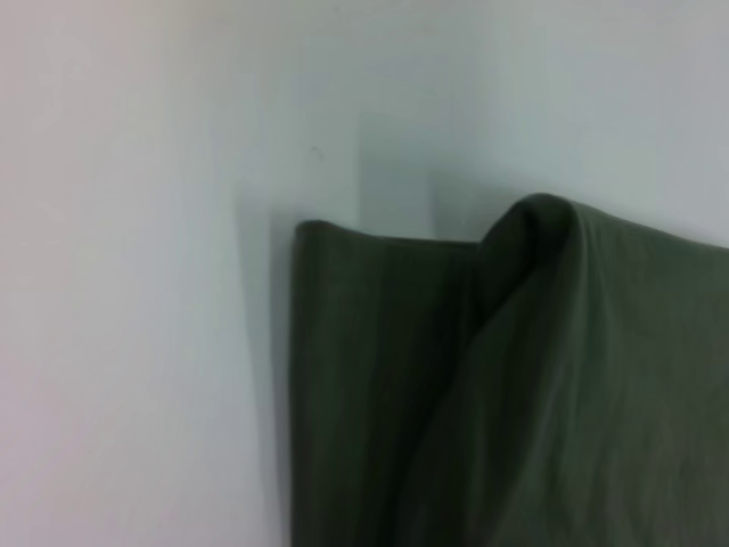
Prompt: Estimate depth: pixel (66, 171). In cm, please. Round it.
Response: Maybe 15 cm.

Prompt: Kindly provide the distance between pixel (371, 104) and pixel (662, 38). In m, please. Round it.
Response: I get 0.19 m.

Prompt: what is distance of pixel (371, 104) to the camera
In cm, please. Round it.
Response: Depth: 21 cm.

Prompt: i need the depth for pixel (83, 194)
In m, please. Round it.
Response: The depth is 0.16 m.

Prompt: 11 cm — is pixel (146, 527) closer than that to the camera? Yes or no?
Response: No

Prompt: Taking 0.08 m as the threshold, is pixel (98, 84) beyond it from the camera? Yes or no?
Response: Yes

